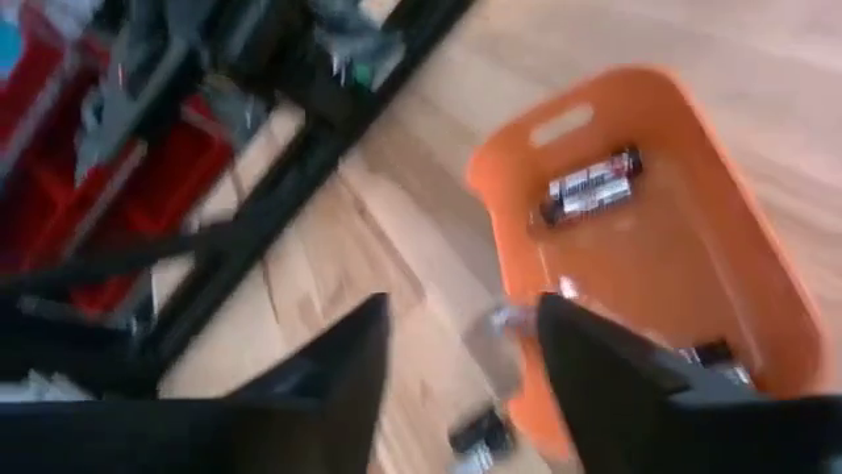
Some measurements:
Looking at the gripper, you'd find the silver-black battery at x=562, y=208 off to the right in this shot.
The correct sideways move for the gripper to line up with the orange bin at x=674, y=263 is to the right.
